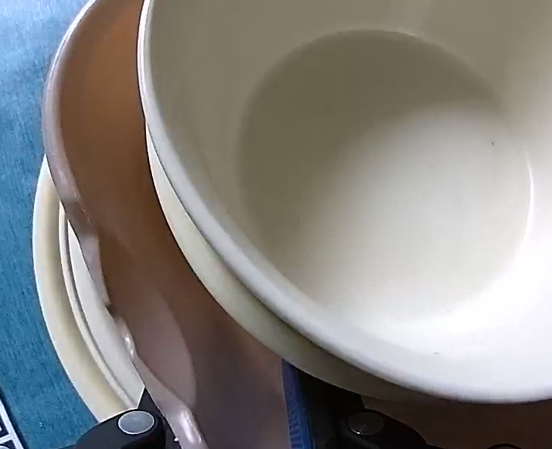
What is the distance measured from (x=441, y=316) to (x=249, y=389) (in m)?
0.049

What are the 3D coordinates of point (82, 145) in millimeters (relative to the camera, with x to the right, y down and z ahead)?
(-36, -15, 80)

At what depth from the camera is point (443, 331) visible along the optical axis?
10.1 cm

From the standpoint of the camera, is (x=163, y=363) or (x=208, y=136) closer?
(x=163, y=363)

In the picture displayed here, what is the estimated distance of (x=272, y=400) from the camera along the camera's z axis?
0.089m

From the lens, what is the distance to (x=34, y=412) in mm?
147

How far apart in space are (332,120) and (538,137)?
0.060 meters

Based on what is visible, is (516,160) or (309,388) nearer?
(309,388)

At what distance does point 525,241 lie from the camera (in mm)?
110

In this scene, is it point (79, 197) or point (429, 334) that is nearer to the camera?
point (79, 197)

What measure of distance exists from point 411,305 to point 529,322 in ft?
0.094

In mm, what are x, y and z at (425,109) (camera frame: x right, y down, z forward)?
(41, -31, 121)

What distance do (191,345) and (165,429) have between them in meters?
0.017

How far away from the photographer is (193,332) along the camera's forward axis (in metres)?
0.084

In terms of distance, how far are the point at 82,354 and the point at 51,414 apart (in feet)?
0.156

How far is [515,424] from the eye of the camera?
8.8cm

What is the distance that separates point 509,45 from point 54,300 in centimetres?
15.2

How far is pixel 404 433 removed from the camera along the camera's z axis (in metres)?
0.077

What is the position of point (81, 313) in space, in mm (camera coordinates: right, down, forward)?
(-56, 26, 126)

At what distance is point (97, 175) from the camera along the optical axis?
0.266 feet

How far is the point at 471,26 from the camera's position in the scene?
0.120 m
